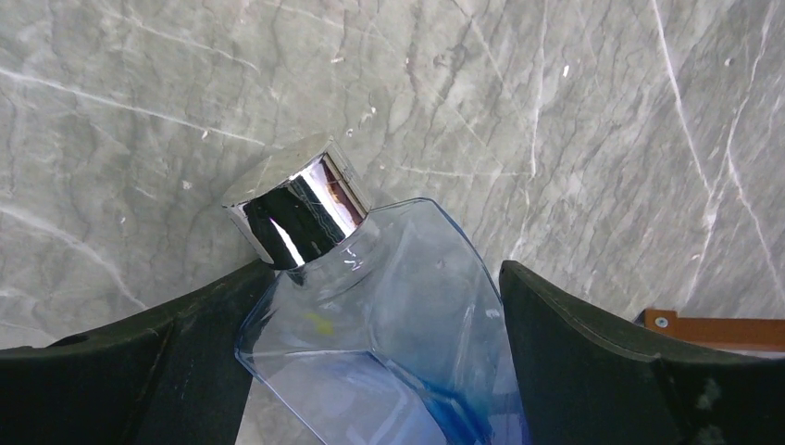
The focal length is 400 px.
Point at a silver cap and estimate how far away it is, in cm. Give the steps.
Pixel: (295, 203)
Endpoints: (247, 238), (352, 168)
Size in the image = √((352 − 247)² + (238 − 168)²) = 126 px
Physical size ≈ 3.5 cm
Depth = focal length × physical size ÷ size in the image = 400 × 3.5 ÷ 126 = 11.1 cm
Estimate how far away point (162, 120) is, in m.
0.119
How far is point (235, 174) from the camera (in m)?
0.134
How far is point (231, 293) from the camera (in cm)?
11.3
